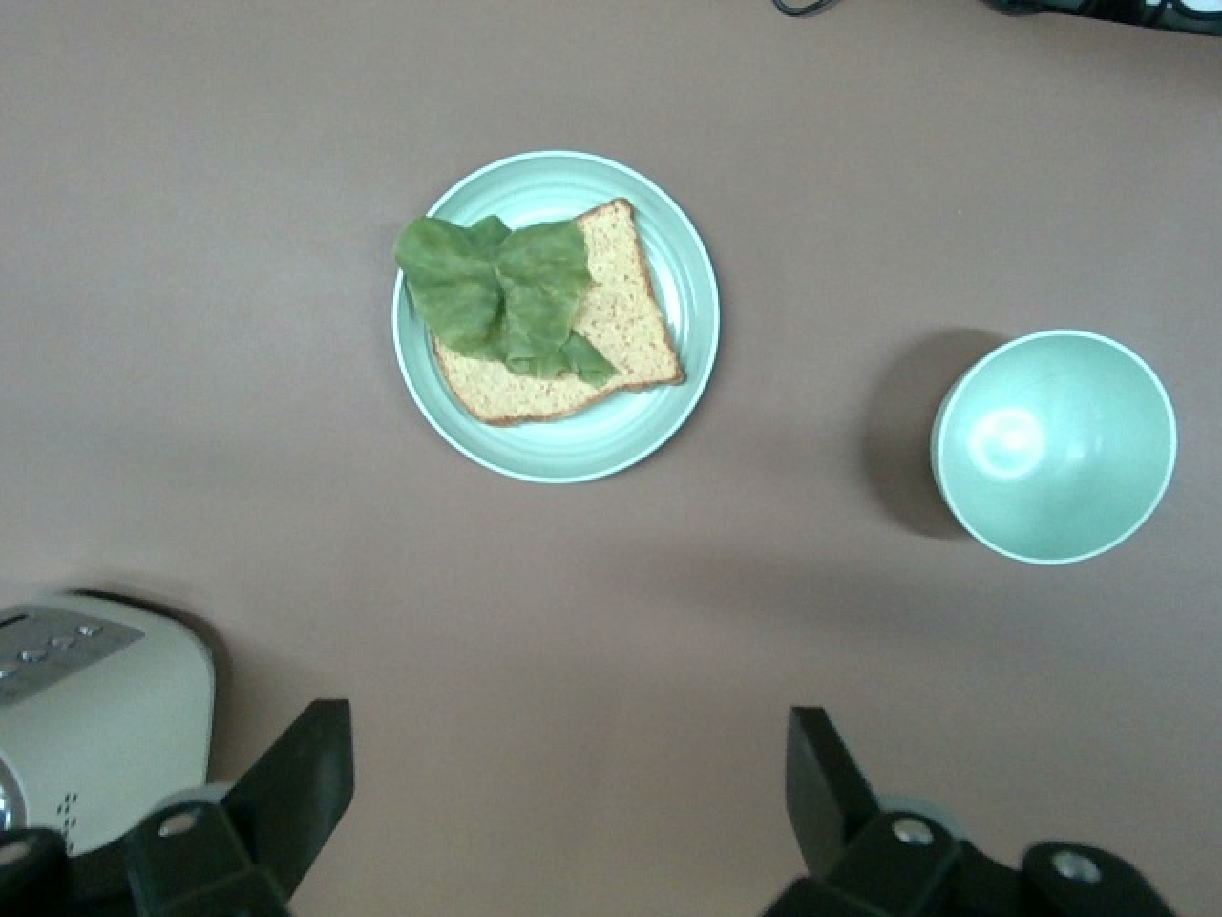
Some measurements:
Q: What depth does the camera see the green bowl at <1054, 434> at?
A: Approximately 18.2 inches.
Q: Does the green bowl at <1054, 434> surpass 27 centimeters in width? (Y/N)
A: N.
